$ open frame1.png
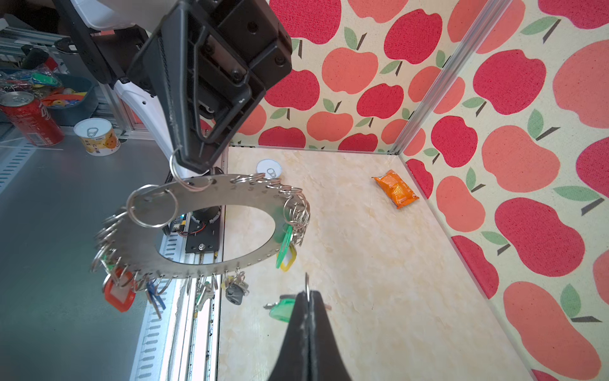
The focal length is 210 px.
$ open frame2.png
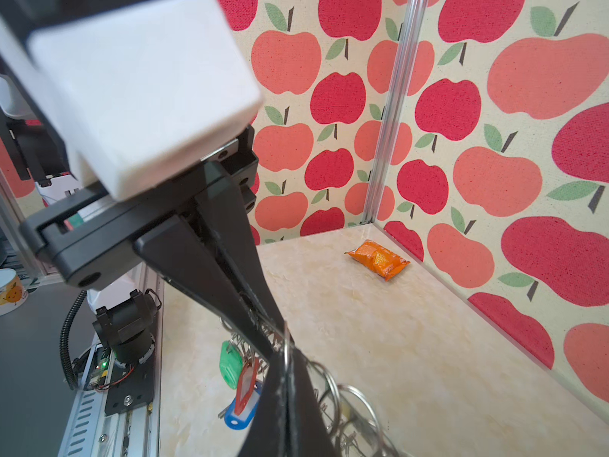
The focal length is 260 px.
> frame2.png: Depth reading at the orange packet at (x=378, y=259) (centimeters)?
It's about 72.0 centimetres away.
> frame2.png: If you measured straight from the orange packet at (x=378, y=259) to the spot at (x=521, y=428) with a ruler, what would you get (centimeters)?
My estimate is 37.9 centimetres.
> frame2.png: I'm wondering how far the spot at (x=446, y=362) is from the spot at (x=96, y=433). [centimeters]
They're about 62.4 centimetres apart.
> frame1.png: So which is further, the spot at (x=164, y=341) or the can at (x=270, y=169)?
The can at (x=270, y=169) is further.
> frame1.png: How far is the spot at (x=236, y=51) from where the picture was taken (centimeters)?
14.5 centimetres.
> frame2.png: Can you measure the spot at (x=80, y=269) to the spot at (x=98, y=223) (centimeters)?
1.7 centimetres
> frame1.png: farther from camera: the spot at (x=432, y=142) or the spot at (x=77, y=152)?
Looks like the spot at (x=432, y=142).
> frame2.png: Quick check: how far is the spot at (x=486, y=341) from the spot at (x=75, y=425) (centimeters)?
Just about 78.0 centimetres.
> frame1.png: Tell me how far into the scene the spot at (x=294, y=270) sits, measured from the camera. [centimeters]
52.5 centimetres from the camera.
